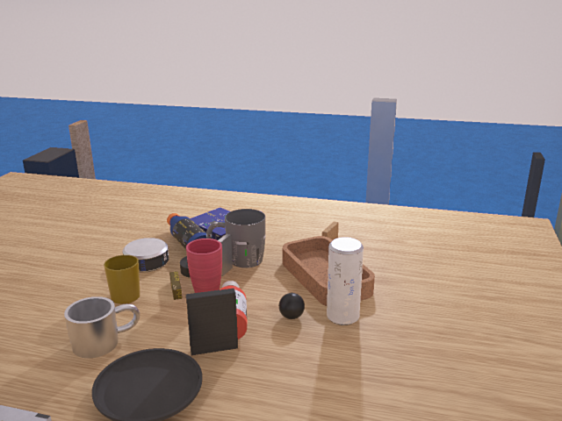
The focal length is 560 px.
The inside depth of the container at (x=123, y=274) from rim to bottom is 6.0 cm.
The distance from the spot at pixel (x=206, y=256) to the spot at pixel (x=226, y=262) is 10.8 cm.
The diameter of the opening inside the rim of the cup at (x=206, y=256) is 5.5 cm.
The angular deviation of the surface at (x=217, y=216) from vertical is 90°.
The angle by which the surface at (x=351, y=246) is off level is 1°.
